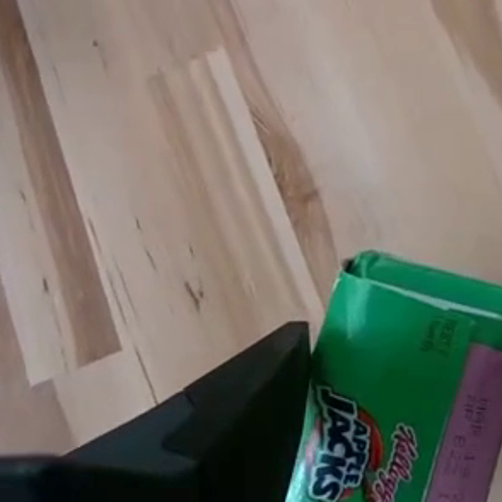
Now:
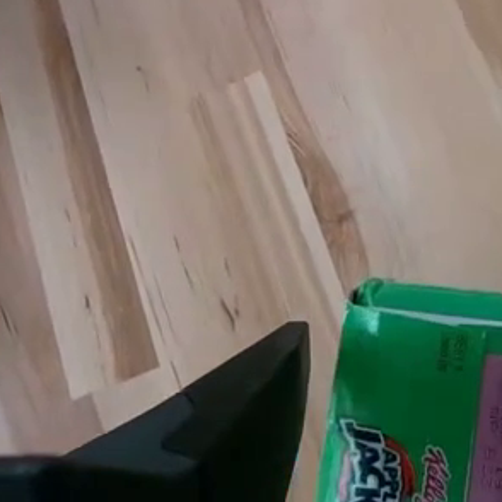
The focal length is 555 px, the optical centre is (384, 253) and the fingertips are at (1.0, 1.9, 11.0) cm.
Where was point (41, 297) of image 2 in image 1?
out of view
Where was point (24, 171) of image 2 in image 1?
out of view
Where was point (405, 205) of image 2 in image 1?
[372, 186]
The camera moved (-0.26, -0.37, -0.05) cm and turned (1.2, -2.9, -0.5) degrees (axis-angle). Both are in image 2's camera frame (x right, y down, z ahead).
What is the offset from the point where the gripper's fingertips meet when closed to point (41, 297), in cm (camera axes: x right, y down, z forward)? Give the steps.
Same point in image 1: out of view, so can't triangulate
Estimated depth ≈ 26.2 cm
Right of the camera = (x − centre x) × depth / focal length = (41 − 384) × 26.2 / 555 = -16.2 cm
Down from the camera = (y − centre y) × depth / focal length = (297 − 253) × 26.2 / 555 = 2.1 cm
Offset = (right, down, depth) − fingertips = (-16.2, 2.1, 26.2) − (1.0, 1.9, 11.0) = (-17.2, 0.2, 15.2) cm
Between the fingers? no
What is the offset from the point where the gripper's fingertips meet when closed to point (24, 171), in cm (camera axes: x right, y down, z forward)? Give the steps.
Same point in image 1: out of view, so can't triangulate
Estimated depth ≈ 27.4 cm
Right of the camera ≈ -18.0 cm
Down from the camera ≈ -4.1 cm
Offset = (right, down, depth) − fingertips = (-18.0, -4.1, 27.4) − (1.0, 1.9, 11.0) = (-19.0, -6.0, 16.4) cm
Between the fingers? no
